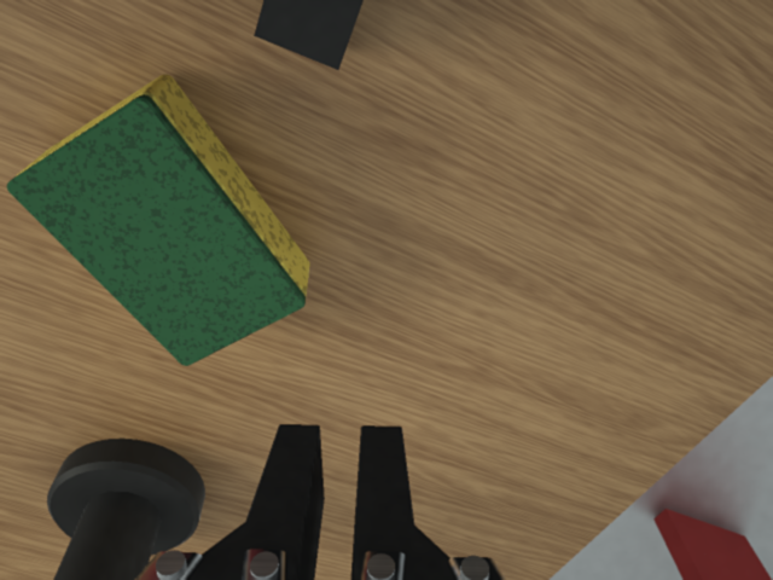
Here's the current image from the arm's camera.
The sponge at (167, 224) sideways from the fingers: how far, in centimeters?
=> left 8.1 centimeters
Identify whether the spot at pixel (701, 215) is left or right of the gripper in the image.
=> right
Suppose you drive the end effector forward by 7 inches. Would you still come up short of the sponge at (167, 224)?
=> no
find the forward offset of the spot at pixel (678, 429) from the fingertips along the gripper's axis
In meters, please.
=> 0.188 meters
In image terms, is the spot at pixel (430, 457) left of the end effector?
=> no
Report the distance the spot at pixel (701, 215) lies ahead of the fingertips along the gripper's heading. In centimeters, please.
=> 18.2 centimeters
